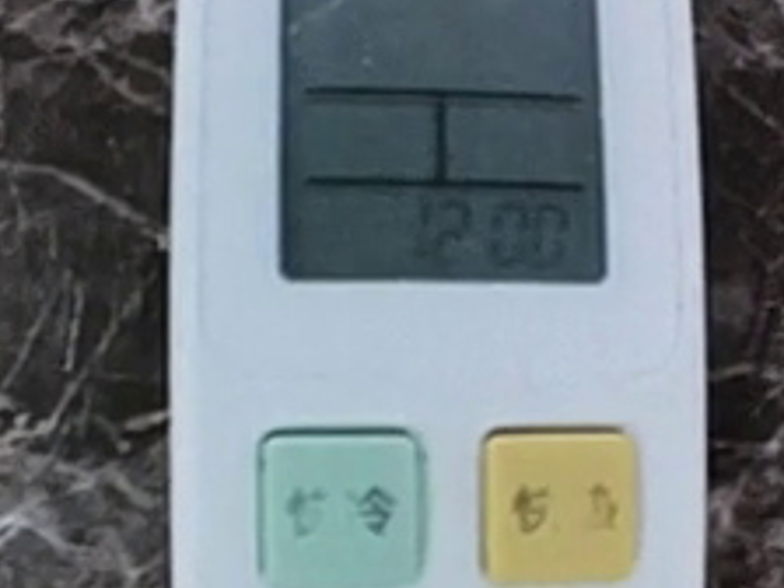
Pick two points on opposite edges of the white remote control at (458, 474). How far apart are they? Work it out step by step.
True size ≈ 3.5 cm
Endpoints: (173, 474), (705, 474)
Apparent size = 705 − 173 = 532 px
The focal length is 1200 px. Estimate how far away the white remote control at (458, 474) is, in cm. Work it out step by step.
Depth = focal length × true size / apparent size = 1200 × 3.5 / 532 = 7.9 cm
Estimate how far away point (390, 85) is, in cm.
7.6
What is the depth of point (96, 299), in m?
0.095
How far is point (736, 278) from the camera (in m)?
0.097
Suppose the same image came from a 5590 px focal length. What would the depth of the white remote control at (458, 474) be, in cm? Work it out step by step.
Depth = focal length × true size / apparent size = 5590 × 3.5 / 532 = 36.8 cm
